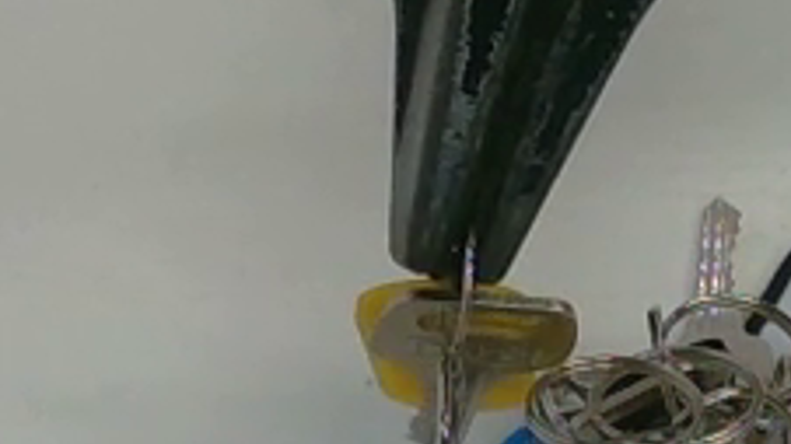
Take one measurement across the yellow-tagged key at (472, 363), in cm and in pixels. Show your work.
Physical size: about 2.4 cm
Opposite edges: (369, 363), (565, 363)
Apparent size = 565 - 369 = 196 px
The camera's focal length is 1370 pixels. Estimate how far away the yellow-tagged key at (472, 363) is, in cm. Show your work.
Depth = focal length * physical size / apparent size = 1370 * 2.4 / 196 = 16.8 cm
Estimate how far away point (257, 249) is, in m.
0.308
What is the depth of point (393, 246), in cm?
14.7
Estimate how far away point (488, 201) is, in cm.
13.8
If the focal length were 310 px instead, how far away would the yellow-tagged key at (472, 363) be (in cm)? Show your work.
Depth = focal length * physical size / apparent size = 310 * 2.4 / 196 = 3.8 cm
